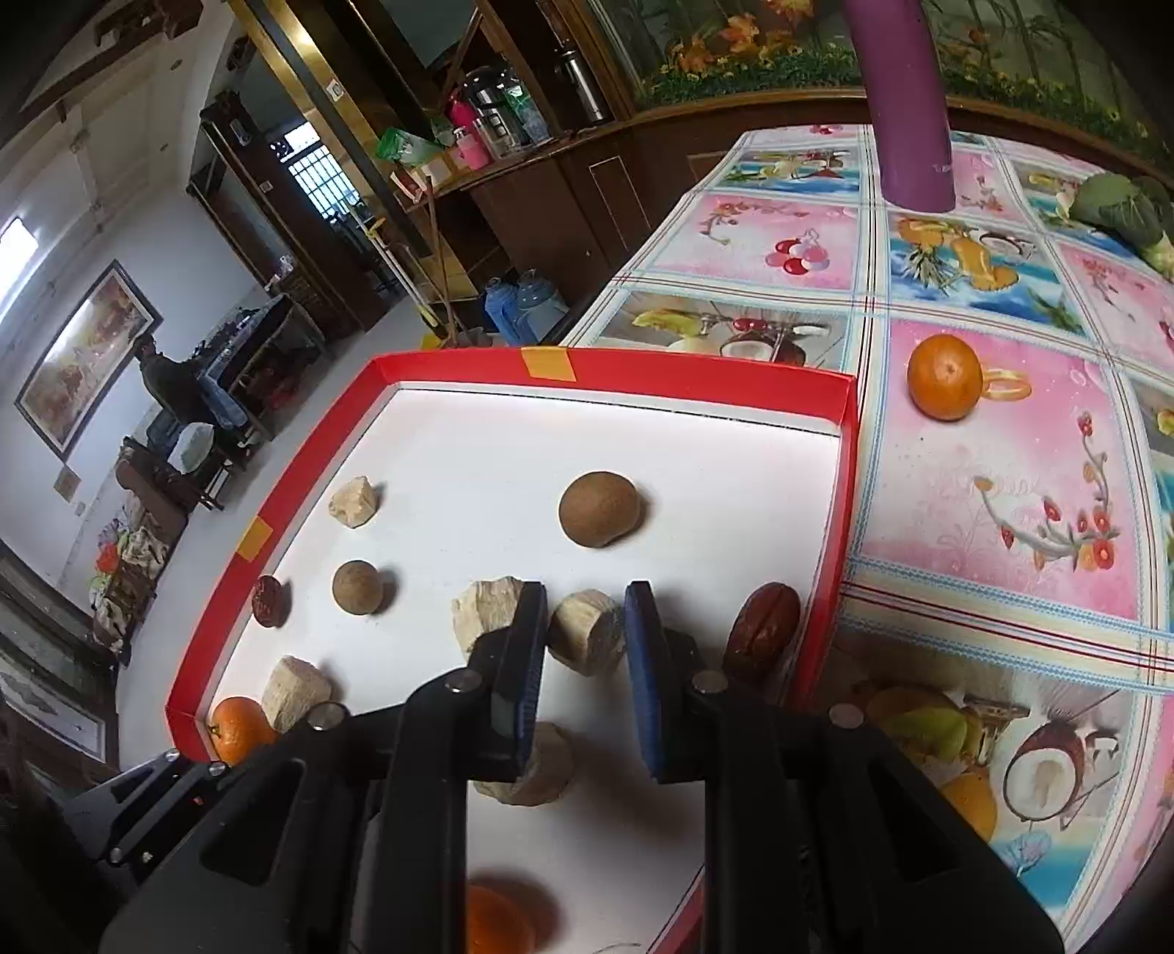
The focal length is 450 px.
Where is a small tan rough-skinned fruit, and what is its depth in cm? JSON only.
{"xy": [601, 505], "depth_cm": 13.8}
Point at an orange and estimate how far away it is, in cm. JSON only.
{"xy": [943, 365], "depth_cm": 11.7}
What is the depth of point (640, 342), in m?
0.217
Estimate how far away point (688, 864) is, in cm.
8.3
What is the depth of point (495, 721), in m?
0.072
